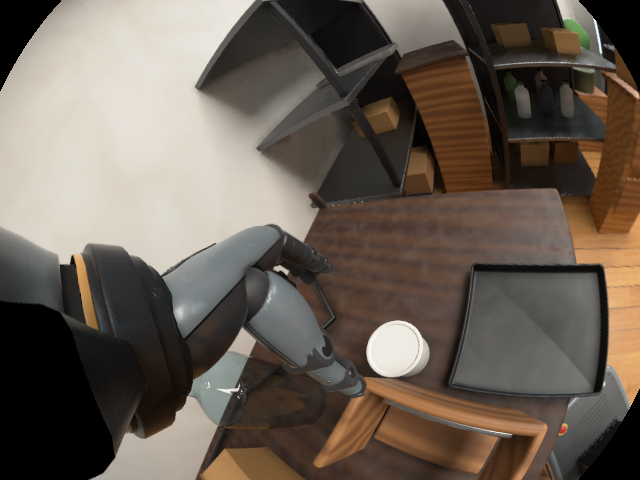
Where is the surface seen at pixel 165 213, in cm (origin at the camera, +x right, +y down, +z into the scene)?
(-55.9, -9.6, 62.4)

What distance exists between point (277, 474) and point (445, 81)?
157.3cm

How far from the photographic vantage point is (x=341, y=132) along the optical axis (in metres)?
1.379

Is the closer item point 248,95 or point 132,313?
point 132,313

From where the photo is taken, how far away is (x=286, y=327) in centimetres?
8.3

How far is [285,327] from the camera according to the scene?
8.3cm

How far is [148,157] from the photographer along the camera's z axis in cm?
55.5

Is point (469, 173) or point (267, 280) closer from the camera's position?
point (267, 280)

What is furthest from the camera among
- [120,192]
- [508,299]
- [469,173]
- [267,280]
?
[469,173]

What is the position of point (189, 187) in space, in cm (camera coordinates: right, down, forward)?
(-49.8, -20.0, 68.9)

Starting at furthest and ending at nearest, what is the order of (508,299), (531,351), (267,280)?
(508,299) → (531,351) → (267,280)

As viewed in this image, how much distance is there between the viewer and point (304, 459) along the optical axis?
11.63 inches

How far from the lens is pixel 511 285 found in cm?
28.4

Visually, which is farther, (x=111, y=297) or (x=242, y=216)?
(x=242, y=216)

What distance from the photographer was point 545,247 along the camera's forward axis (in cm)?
26.2

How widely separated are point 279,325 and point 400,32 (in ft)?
7.763

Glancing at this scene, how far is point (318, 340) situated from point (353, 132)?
1.607m

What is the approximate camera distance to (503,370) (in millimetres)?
214

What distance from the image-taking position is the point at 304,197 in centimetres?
112.7

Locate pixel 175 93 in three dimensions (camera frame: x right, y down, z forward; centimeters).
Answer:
(-59.7, -60.5, 58.5)

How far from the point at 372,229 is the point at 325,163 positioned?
79.2 centimetres

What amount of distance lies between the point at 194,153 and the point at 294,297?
855mm

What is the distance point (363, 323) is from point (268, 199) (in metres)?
0.720
